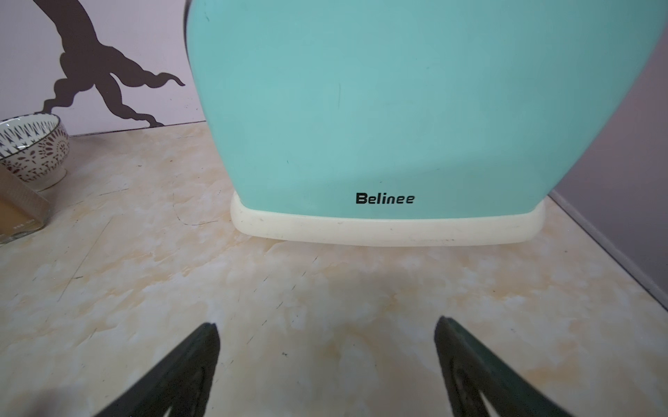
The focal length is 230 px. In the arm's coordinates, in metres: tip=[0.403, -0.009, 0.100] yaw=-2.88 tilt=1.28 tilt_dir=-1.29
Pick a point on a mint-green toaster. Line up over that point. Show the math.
Mint-green toaster: pixel (379, 108)
Spot straight below the gripper: (334, 383)
Error right in the picture ≈ 0.032 m
Error up in the picture ≈ 0.097 m
Picture right, in the arm's axes = (cos(yaw), sin(yaw)) = (cos(-2.88), sin(-2.88)) = (-0.966, -0.259)
Picture up, in the arm's axes = (-sin(yaw), cos(yaw)) = (0.259, -0.966)
Move = error right × picture right + error up × picture up = 0.032 × (-0.966, -0.259) + 0.097 × (0.259, -0.966) = (-0.006, -0.102) m
New position = tip + move = (0.403, -0.009) + (-0.006, -0.102) = (0.397, -0.111) m
Distance to move = √((-0.006)² + (-0.102)²) = 0.102 m
Lined up already (within 0.02 m)? 0.102 ≥ 0.02, so no
